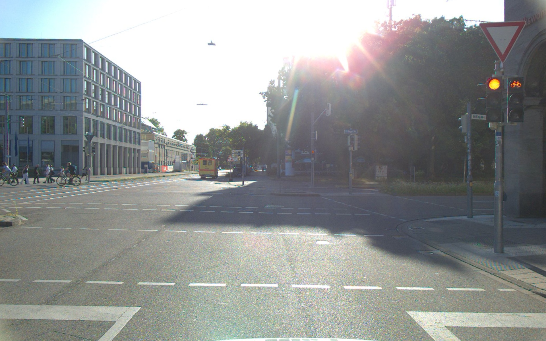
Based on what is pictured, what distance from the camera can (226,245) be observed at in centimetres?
935

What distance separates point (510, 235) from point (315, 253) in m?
4.76

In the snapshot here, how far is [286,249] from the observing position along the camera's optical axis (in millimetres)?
9171

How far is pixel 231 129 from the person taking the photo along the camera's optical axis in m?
77.5

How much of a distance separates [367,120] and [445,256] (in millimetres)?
35561

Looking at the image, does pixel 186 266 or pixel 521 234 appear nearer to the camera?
pixel 186 266

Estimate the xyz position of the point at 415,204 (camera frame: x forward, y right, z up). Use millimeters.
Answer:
(19553, 5870, -1500)

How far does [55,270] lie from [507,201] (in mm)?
13042

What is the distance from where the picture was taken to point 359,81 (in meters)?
43.5

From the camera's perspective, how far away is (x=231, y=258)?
26.3ft

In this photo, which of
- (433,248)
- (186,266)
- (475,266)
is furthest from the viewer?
(433,248)

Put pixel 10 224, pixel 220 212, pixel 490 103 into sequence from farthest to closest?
pixel 220 212 → pixel 10 224 → pixel 490 103

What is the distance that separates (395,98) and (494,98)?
112ft

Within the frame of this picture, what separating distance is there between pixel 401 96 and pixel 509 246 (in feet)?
114

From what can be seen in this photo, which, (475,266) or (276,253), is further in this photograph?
(276,253)

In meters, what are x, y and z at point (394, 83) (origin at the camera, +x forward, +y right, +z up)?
(43.80, 11.17, 7.71)

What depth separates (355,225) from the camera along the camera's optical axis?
43.4ft

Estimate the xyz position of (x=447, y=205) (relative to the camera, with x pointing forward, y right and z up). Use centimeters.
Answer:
(1925, 714, -151)

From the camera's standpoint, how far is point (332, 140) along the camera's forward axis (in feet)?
148

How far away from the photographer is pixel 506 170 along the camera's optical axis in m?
14.5

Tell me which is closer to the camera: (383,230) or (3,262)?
(3,262)

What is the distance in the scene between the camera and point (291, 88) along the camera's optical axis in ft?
165

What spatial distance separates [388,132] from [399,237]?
34.9m
